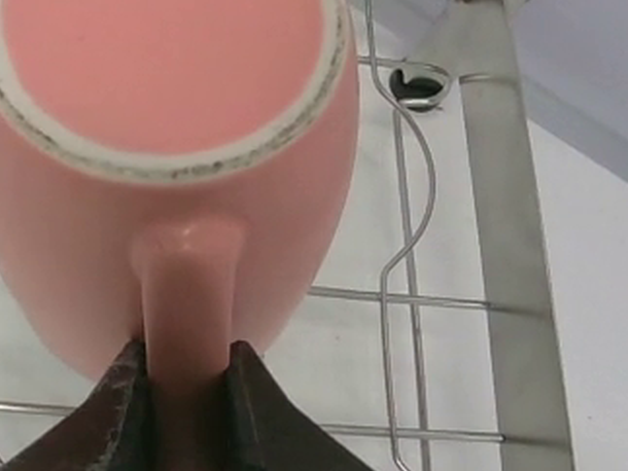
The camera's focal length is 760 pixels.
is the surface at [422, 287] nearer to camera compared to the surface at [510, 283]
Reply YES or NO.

NO

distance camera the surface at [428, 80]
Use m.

0.30 m

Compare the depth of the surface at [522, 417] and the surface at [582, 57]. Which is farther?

The surface at [582, 57]

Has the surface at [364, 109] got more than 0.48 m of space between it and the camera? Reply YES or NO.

NO

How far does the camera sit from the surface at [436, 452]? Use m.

0.26 m

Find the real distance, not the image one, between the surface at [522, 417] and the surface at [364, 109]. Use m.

0.14 m

